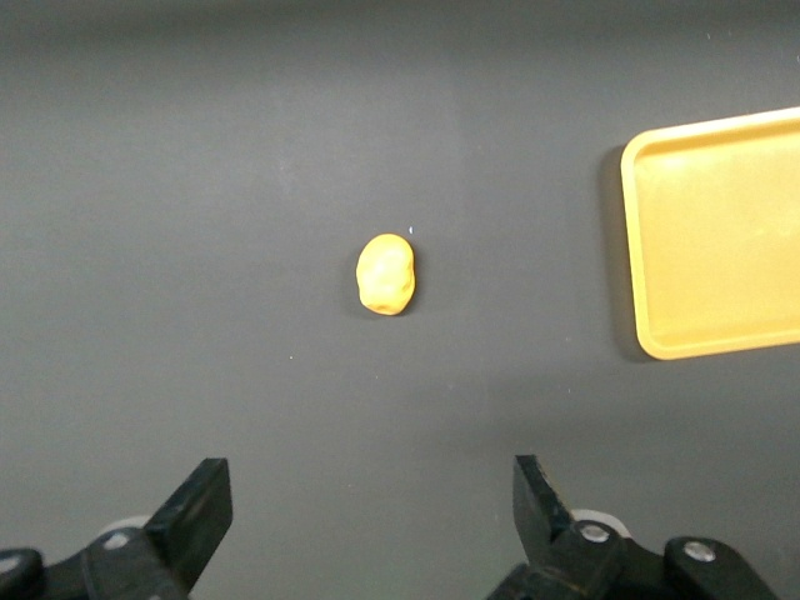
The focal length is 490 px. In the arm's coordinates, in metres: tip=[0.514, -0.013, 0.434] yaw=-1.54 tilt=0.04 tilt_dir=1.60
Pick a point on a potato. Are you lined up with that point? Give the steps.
Potato: pixel (386, 274)
Where the gripper would land: (412, 324)
Offset right in the image ≈ -0.026 m
Offset up in the image ≈ 0.064 m
Image right, in the arm's axes = (cos(yaw), sin(yaw)) = (cos(-1.54), sin(-1.54)) = (0.031, -1.000)
Image up, in the arm's axes = (-sin(yaw), cos(yaw)) = (1.000, 0.031)
Move = offset right · image right + offset up · image up = -0.026 · (0.031, -1.000) + 0.064 · (1.000, 0.031) = (0.063, 0.028) m
Goal = tip + move = (0.514, -0.013) + (0.063, 0.028) = (0.577, 0.015) m
Distance to move = √(0.063² + 0.028²) = 0.069 m
Lined up (within 0.02 m)? 0.069 ≥ 0.02, so no
